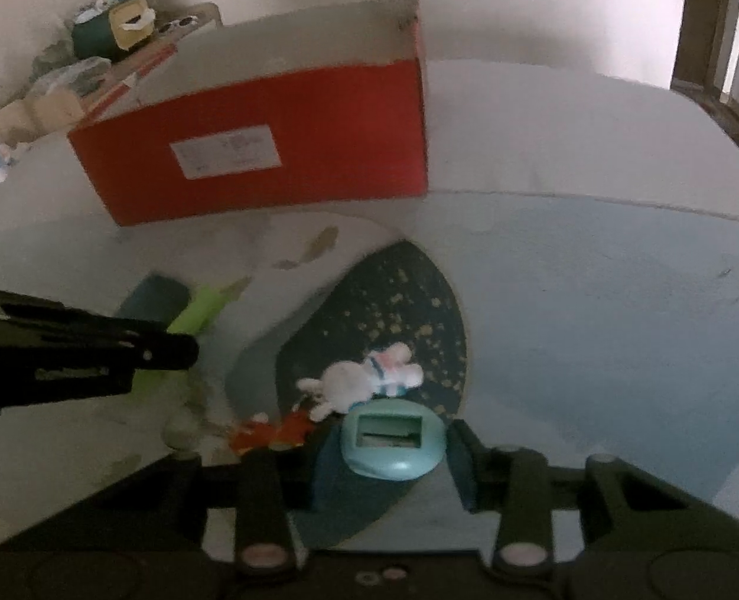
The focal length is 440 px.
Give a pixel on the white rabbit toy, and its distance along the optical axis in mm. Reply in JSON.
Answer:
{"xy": [361, 381], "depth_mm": 193}

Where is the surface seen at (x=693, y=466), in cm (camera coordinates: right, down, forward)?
(15.1, 7.6, 15.4)

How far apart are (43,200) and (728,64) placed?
313.7 centimetres

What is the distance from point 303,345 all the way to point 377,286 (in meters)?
0.055

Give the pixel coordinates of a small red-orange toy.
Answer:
[273,431]

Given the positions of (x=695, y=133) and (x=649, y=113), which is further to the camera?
(x=649, y=113)

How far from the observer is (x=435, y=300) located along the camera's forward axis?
0.240 meters

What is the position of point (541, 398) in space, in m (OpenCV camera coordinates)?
(0.081, 0.046, 0.193)

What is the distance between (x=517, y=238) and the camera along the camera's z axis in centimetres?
26.3

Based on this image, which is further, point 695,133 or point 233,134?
point 695,133

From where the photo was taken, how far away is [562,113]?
36.8 centimetres

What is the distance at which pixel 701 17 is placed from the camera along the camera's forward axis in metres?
1.657

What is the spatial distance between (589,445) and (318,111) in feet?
0.776

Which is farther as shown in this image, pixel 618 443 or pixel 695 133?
pixel 695 133

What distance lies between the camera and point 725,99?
6.062ft

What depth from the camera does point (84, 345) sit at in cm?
12.2

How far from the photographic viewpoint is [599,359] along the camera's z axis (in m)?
0.200

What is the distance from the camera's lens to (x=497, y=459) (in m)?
0.104

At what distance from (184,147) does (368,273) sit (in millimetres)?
160

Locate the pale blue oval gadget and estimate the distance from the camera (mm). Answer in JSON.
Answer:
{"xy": [391, 440], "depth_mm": 151}
